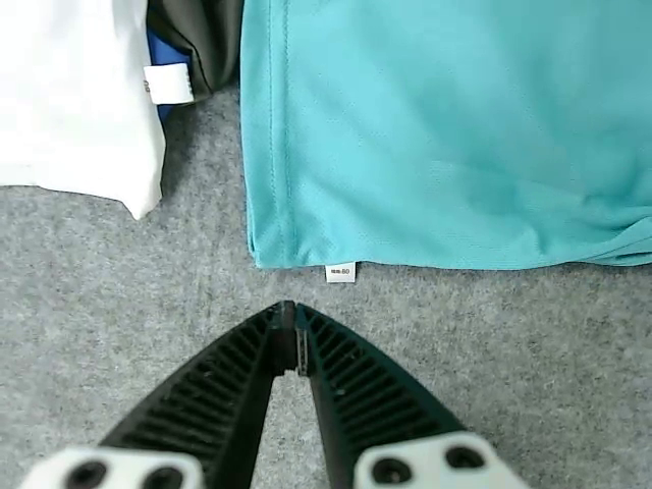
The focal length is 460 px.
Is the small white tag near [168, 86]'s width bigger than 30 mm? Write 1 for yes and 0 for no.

0

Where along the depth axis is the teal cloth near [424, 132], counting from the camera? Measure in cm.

~20.5 cm

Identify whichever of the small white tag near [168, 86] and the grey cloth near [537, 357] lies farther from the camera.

the grey cloth

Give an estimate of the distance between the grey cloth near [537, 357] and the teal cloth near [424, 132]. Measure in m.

~0.123 m

